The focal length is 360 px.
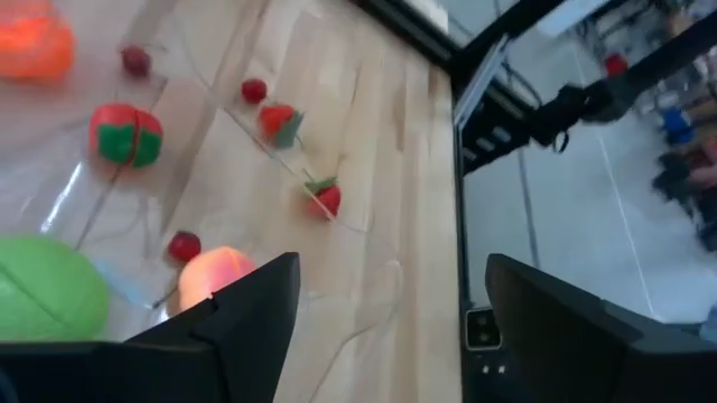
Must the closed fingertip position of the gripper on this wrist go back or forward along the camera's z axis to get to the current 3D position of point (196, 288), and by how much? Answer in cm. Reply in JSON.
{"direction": "forward", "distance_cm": 12.3}

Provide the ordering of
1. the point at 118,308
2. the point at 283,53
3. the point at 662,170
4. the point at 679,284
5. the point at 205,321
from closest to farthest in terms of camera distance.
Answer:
the point at 205,321 → the point at 118,308 → the point at 283,53 → the point at 679,284 → the point at 662,170

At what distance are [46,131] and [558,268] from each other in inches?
98.44

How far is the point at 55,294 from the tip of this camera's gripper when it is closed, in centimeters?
18.3

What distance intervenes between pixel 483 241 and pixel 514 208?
0.459 metres

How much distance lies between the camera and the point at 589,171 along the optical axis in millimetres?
3145

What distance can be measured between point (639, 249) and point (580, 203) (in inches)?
32.42

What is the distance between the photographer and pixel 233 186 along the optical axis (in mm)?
314

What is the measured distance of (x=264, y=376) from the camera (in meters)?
0.079

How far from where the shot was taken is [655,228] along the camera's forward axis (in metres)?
3.440

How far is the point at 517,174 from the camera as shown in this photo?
237.5 cm

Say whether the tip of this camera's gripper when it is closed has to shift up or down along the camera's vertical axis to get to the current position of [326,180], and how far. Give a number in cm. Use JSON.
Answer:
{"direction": "up", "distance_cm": 4.4}

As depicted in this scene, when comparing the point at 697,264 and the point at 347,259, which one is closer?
the point at 347,259

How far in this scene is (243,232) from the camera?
1.000 ft

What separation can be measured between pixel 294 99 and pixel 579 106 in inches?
21.19

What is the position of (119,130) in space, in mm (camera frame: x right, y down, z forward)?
(-157, -49, 233)

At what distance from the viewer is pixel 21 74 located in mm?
238

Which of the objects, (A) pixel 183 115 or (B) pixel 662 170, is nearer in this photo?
(A) pixel 183 115

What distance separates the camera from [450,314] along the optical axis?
418mm

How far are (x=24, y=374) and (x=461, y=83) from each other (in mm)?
656

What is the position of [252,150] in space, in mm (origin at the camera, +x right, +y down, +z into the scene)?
(-102, -52, 338)

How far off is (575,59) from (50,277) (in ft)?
16.029

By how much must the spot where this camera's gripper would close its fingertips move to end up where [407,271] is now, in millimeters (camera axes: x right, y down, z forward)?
(40, 53, 292)

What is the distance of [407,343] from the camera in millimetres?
366

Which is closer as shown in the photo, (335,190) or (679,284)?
(335,190)

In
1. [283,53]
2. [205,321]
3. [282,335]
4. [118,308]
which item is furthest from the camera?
[283,53]

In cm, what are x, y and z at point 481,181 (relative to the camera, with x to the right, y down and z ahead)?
(68.6, -14.1, 208.1)
